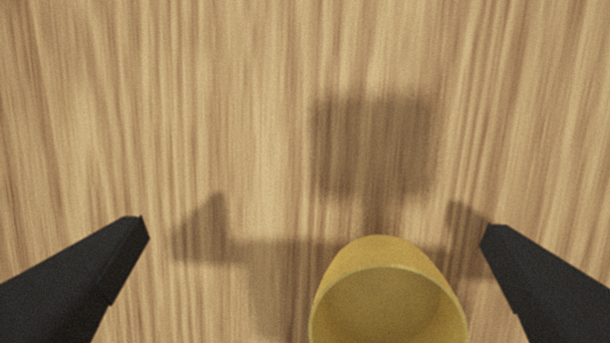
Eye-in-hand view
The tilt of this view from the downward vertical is 15 degrees.
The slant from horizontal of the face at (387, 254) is 87 degrees.
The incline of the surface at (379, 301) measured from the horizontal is 0 degrees.
